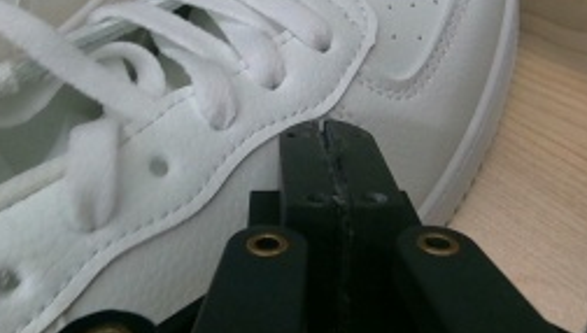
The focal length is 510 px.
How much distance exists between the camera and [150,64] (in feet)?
0.367

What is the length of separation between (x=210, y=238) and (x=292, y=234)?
25 mm

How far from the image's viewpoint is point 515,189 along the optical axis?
0.164 metres

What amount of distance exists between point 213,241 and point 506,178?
0.110 m

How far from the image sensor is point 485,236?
0.161 meters

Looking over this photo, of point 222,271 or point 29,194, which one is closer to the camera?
point 222,271

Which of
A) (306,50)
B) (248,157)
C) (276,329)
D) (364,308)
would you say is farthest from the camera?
(306,50)

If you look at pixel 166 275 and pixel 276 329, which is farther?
pixel 166 275

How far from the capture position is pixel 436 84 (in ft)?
0.430

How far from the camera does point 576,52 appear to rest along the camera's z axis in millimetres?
176

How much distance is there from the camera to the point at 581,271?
0.496 feet

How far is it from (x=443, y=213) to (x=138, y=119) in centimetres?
10.0

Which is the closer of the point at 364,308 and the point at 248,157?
the point at 364,308

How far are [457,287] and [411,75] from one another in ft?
0.241

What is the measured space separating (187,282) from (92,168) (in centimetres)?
2.7

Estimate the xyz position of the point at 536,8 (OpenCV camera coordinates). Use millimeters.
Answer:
(90, -59, 185)

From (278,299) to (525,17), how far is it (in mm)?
167

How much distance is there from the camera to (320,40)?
0.122 meters

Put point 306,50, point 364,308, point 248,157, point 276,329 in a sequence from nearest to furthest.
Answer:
1. point 276,329
2. point 364,308
3. point 248,157
4. point 306,50

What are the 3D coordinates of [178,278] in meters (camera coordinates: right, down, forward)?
(-0.021, 0.020, 0.092)

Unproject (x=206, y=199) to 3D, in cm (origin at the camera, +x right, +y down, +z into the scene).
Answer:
(-1.6, 0.6, 9.5)

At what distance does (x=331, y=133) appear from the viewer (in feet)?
0.342

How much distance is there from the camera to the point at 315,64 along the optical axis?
0.120 meters
